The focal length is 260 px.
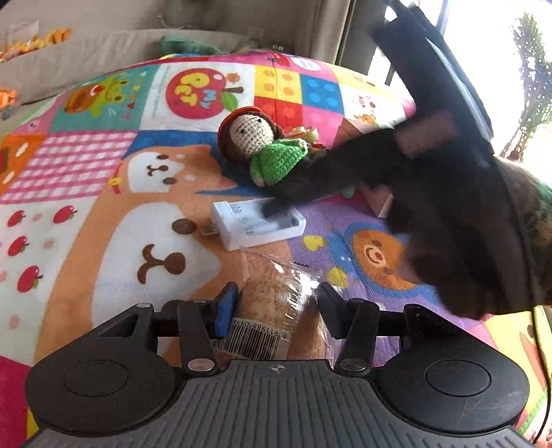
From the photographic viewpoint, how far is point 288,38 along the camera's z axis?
97.1 centimetres

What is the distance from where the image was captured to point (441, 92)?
0.08 meters

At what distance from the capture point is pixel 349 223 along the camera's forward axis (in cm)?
27.6

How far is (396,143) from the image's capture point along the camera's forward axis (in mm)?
109

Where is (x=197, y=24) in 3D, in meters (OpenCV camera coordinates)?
(-0.359, -0.917, 0.851)

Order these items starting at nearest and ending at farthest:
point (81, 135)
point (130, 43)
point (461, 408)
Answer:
point (461, 408), point (81, 135), point (130, 43)

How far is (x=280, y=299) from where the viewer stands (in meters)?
0.12

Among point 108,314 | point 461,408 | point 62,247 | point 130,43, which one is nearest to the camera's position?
point 461,408

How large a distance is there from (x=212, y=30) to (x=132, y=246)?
46.02 inches

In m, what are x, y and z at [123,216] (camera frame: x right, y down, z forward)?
(-0.142, -0.010, 0.208)

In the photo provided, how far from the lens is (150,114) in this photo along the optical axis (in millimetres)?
370

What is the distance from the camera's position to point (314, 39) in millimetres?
753

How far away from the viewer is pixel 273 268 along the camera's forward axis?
13.7 cm

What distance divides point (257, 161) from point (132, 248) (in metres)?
0.16

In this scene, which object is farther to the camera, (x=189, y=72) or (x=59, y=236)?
(x=189, y=72)

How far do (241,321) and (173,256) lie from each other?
0.10m

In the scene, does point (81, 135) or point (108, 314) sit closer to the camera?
point (108, 314)

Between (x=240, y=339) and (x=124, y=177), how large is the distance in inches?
9.79

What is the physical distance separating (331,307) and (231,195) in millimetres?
188

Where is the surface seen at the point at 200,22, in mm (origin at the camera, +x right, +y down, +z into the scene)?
(-345, -925, 853)

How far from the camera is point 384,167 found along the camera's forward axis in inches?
4.55

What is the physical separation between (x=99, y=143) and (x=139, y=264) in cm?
28.0
